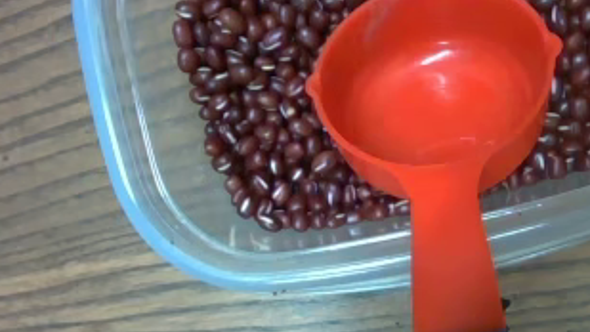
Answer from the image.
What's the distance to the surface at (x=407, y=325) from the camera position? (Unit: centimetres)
That's 21.5 centimetres.
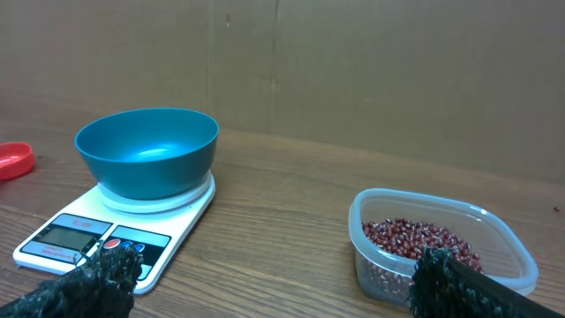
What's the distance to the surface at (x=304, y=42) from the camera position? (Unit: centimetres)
That's 54.7 centimetres.
